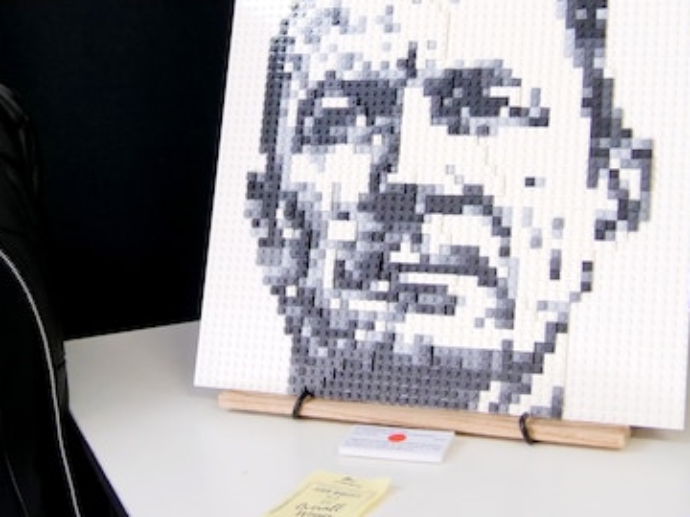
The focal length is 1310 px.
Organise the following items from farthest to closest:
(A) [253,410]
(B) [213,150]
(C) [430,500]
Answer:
(B) [213,150] → (A) [253,410] → (C) [430,500]

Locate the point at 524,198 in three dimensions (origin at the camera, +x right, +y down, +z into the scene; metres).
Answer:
(0.17, -0.06, 1.29)

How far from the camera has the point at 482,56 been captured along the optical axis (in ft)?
4.31

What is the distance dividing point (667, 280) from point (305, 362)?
1.21 feet

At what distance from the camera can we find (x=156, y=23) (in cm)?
183

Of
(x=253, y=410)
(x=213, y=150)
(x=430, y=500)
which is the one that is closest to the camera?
(x=430, y=500)

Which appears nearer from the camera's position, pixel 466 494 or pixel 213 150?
pixel 466 494

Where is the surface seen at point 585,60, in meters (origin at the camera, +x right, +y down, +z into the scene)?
(0.23, -0.19, 1.28)

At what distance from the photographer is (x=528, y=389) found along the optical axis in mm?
1278

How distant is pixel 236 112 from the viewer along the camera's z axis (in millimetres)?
1421

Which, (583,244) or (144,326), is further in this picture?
(144,326)

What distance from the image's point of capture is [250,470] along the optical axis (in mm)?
1253

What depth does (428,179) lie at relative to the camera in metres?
1.32

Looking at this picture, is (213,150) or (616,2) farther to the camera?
(213,150)

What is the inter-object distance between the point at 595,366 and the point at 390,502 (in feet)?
0.80

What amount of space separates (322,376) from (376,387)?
0.06 m

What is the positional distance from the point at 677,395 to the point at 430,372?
23 cm

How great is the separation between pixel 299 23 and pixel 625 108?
1.17ft

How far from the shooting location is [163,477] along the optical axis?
124 cm

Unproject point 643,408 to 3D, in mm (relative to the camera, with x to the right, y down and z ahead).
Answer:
(274, 138, 1243)

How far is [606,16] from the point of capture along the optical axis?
1283 millimetres

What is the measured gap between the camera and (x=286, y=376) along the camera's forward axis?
1.37 meters

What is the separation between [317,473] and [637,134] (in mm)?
439
